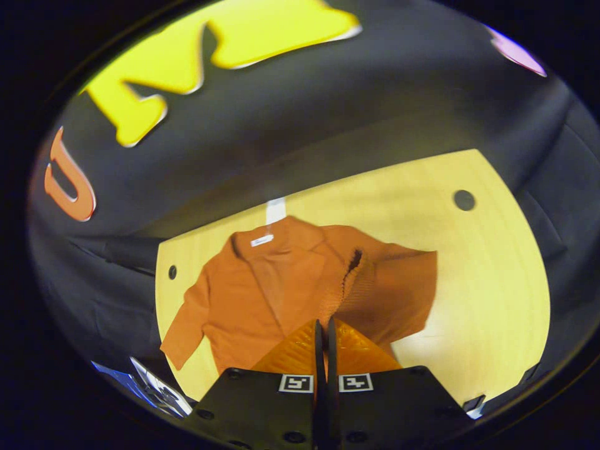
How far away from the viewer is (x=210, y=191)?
39.0 cm

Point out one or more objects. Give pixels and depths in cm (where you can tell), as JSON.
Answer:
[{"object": "raised sleeve", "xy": [349, 287]}, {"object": "jacket", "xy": [262, 287], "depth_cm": 40.3}]

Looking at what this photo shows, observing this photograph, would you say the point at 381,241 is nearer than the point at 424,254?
No

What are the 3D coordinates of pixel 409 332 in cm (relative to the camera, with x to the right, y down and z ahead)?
(18.1, 20.9, 25.7)

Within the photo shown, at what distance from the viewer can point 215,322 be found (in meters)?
0.406

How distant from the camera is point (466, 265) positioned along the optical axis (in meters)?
0.276

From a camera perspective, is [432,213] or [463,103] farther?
[432,213]

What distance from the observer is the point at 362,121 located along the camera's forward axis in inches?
10.59

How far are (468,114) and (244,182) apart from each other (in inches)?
19.35

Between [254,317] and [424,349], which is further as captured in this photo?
[254,317]

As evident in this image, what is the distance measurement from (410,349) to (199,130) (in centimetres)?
52.1

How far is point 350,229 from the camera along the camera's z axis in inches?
15.54

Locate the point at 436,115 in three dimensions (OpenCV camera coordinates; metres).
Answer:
(0.237, -0.232, 0.247)

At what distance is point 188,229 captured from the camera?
584 mm

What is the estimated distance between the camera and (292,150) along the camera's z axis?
323mm

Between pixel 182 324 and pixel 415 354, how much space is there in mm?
593

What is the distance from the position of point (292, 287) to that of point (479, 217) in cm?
44.0

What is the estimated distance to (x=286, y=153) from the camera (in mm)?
328
